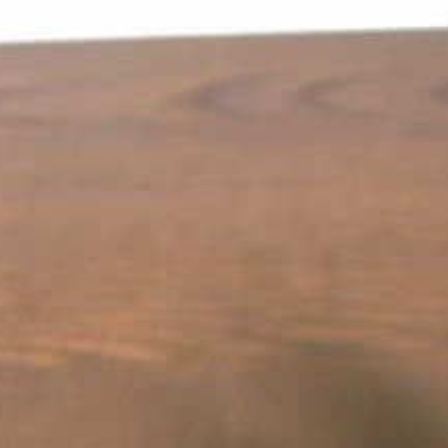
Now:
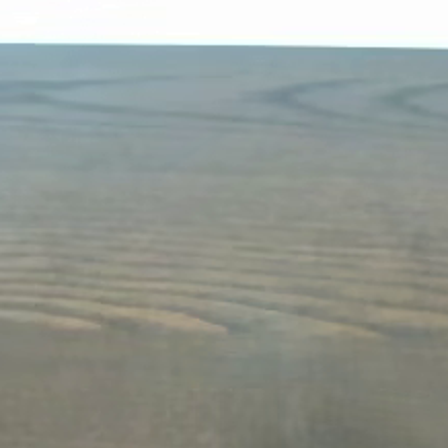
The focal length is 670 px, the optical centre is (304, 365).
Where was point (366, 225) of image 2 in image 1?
[285, 241]
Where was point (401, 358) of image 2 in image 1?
[317, 372]
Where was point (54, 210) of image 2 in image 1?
[8, 243]
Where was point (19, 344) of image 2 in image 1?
[0, 383]
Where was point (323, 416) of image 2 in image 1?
[256, 429]
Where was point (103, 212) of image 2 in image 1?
[53, 243]
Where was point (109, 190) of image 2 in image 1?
[55, 217]
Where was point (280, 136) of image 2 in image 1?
[205, 147]
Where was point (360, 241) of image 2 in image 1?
[280, 259]
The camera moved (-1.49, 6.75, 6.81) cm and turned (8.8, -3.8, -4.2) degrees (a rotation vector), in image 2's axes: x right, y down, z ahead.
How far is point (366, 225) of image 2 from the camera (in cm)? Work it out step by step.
Match in image 1: (285, 241)
Lens distortion: small
With the camera's turn undone = (285, 241) rotated by (-8.8, 3.8, 4.2) degrees = (335, 346)
Shift in y = 346 - 225 = 121 px
Pixels from centre = 346 - 365 = -19 px
Depth = (focal length * move down - pixels from centre * move ahead) / shift = (670 * 6.75 - (-19) * 6.81) / 121 = (4522.5 - (-129.39)) / 121 = 4651.89 / 121 = 38.4 cm
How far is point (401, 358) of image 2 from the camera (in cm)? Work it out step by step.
Match in image 1: (317, 372)
Lens distortion: small
With the camera's turn undone = (317, 372) rotated by (-8.8, 3.8, 4.2) degrees = (358, 479)
Shift in y = 479 - 358 = 121 px
Pixels from centre = 479 - 365 = 114 px
Depth = (focal length * move down - pixels from centre * move ahead) / shift = (670 * 6.75 - 114 * 6.81) / 121 = (4522.5 - 776.34) / 121 = 3746.16 / 121 = 31.0 cm
